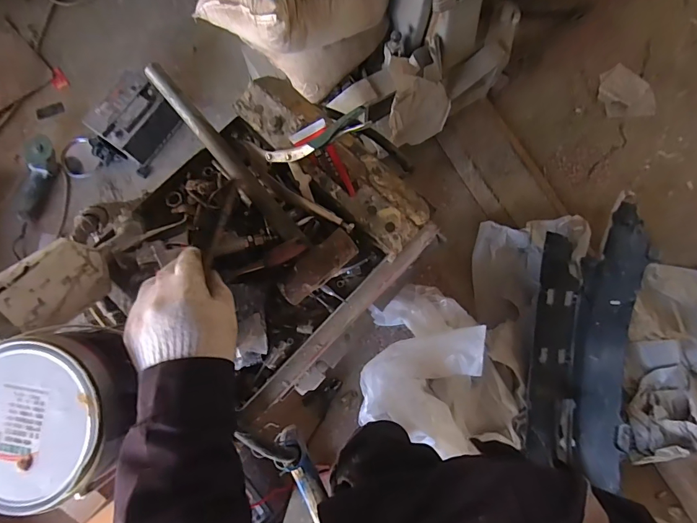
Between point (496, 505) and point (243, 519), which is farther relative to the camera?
point (243, 519)

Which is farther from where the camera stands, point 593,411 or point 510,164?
point 510,164

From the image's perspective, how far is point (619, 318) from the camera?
4.403 feet

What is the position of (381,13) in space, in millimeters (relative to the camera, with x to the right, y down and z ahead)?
(101, -767, 1280)

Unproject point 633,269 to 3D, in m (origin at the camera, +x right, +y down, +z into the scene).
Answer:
(0.933, 0.026, 1.357)

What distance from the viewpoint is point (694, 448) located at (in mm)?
1290

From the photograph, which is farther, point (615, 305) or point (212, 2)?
point (615, 305)

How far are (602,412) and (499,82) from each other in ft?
3.96

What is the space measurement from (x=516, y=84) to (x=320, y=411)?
140.1 centimetres

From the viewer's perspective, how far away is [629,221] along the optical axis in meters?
1.39

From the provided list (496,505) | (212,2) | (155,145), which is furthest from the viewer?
(155,145)

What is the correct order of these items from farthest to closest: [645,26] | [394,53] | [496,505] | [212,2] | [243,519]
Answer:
[645,26] → [394,53] → [212,2] → [243,519] → [496,505]

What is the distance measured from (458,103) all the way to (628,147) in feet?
2.18

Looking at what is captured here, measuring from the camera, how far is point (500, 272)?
144.2 centimetres

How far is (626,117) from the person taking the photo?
1.59 metres

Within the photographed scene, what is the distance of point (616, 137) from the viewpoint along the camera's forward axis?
1.55 m

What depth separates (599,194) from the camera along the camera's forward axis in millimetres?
1534

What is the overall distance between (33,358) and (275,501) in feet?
3.17

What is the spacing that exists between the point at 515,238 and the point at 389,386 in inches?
26.42

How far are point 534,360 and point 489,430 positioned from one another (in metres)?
0.27

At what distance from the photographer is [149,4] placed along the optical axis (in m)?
1.61

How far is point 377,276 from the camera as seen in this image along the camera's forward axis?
0.59 meters

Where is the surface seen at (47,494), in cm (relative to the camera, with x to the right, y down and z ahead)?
(-26.9, 20.8, 37.0)
